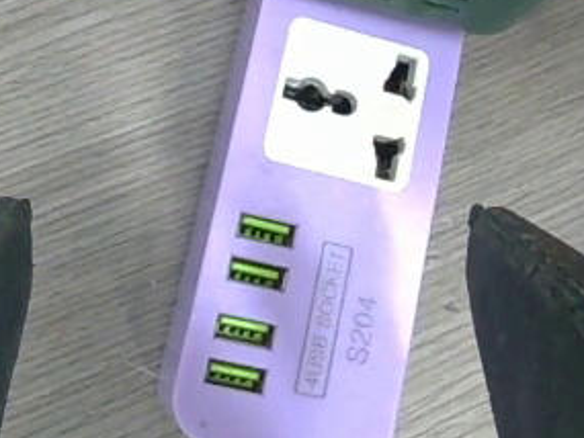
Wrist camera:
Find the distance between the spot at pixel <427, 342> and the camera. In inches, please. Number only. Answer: 9.0
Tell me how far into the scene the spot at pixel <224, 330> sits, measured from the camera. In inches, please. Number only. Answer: 7.4
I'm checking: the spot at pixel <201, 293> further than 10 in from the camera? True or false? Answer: false
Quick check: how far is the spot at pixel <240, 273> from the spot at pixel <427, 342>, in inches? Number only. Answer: 2.5
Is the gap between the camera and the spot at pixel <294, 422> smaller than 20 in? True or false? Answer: true
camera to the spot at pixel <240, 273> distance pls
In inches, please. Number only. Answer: 7.5
